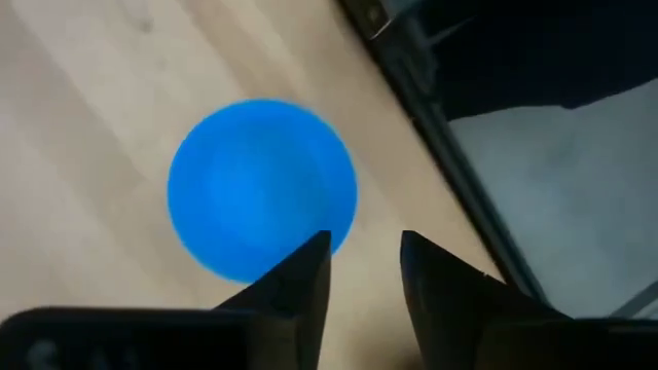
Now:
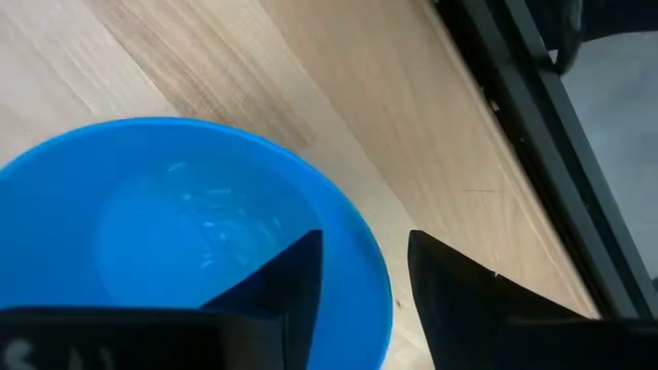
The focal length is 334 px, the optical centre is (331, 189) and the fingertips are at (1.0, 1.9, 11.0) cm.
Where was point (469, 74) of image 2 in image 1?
[401, 108]
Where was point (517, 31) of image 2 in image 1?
[412, 78]
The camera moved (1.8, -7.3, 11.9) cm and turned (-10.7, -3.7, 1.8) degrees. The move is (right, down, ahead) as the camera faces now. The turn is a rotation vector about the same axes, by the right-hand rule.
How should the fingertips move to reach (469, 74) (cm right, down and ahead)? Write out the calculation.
Match in image 1: (401, 108)
Lens distortion: small
Corrected for the turn = (401, 108) rotated by (10.7, 3.7, -1.8) degrees = (426, 33)
Parallax in x = 426 − 469 = -43 px
Pixels from centre = 426 − 331 = 95 px
Depth = (focal length × move right − pixels from centre × move ahead) / parallax = (334 × 1.8 − 95 × 11.9) / (-43) = (601.2 − 1130.5) / (-43) = -529.3 / (-43) = 12.3 cm
Right of the camera = (x − centre x) × depth / focal length = (469 − 331) × 12.3 / 334 = 5.1 cm
Down from the camera = (y − centre y) × depth / focal length = (74 − 189) × 12.3 / 334 = -4.2 cm
Offset = (right, down, depth) − fingertips = (5.1, -4.2, 12.3) − (1.0, 1.9, 11.0) = (4.1, -6.1, 1.3) cm
If I closed now, would that point be between the fingertips? no
